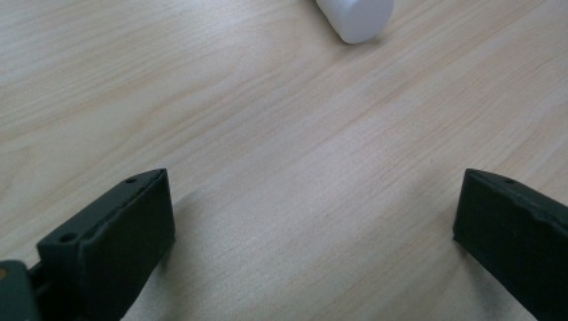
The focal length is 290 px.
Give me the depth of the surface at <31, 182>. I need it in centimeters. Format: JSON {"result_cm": 10.9}
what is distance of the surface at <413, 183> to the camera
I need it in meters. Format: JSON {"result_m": 0.109}
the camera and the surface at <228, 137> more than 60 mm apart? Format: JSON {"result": true}
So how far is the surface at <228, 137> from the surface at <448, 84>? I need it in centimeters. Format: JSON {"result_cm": 10.0}
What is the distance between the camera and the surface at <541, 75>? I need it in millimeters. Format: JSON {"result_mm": 132}
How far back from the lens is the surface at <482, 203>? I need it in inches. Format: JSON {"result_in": 3.0}
